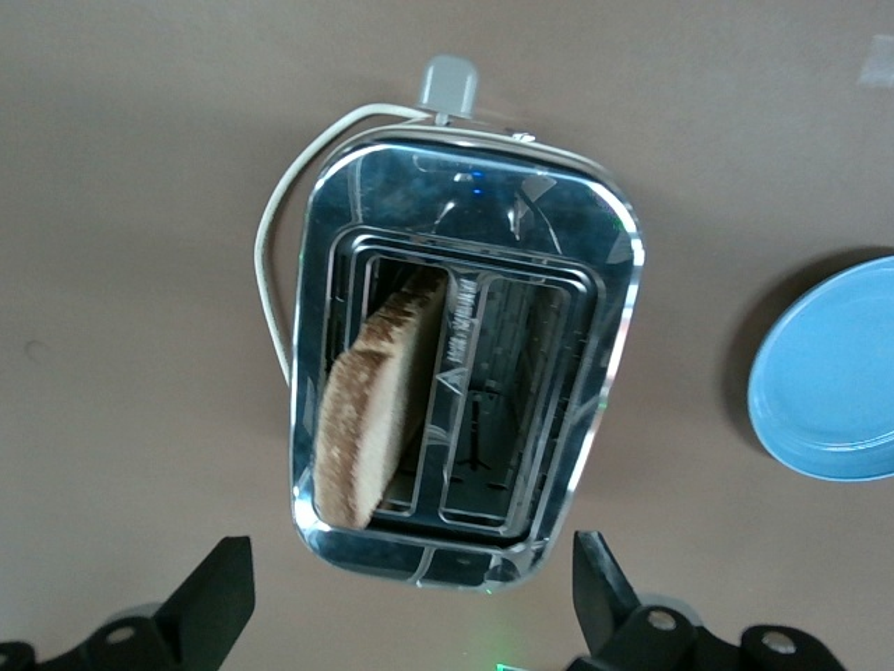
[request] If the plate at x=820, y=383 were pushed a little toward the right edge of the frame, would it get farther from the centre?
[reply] Yes
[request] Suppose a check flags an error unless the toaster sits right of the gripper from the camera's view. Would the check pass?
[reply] Yes
